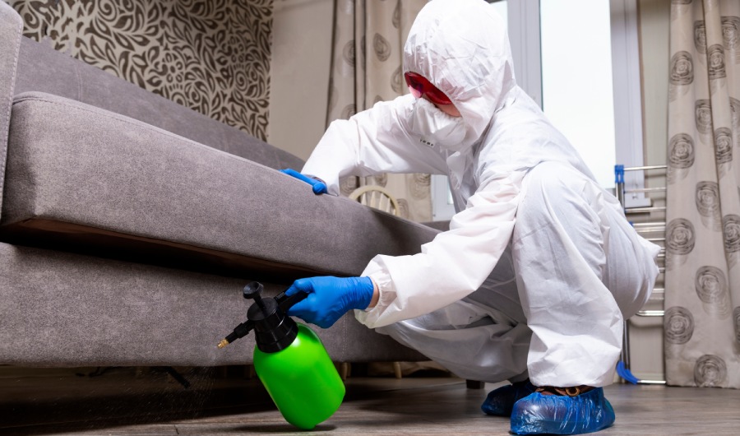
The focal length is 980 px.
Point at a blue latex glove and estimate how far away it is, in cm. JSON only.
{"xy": [330, 298], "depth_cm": 193.7}
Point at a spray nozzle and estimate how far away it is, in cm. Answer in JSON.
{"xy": [266, 319], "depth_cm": 189.8}
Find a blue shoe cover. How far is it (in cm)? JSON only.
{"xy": [561, 414], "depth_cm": 201.4}
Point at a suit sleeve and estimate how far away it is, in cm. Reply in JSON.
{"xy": [447, 257], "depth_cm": 205.9}
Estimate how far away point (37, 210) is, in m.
1.790
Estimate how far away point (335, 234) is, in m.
2.483
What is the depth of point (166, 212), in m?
2.005
